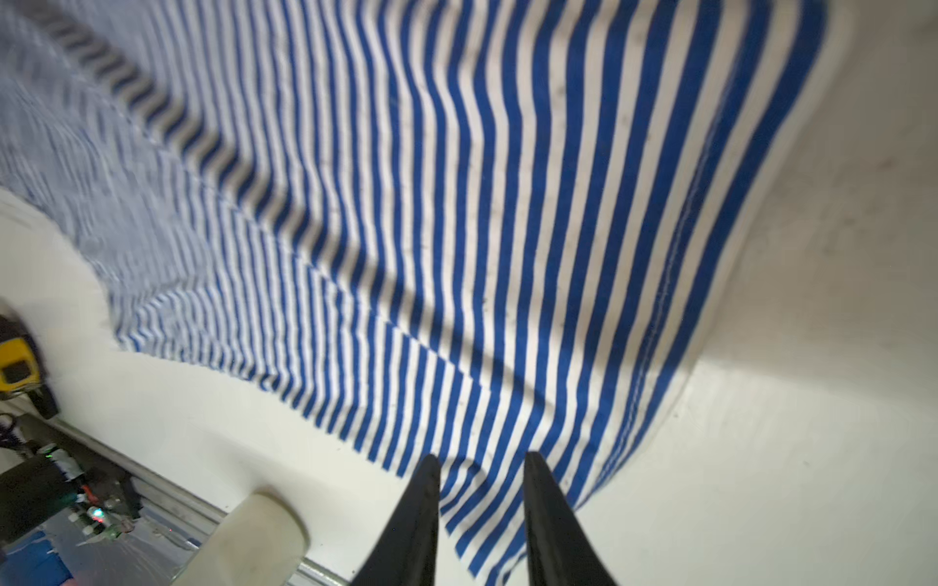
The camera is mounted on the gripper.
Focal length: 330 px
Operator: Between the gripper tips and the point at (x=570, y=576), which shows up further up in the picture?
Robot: the gripper tips
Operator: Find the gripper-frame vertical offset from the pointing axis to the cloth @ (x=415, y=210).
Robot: 5.7 cm up
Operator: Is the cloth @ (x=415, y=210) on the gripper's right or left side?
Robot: left
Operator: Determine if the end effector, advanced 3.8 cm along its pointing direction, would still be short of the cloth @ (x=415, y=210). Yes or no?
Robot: yes
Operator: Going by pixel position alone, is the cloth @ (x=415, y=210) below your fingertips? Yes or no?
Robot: no
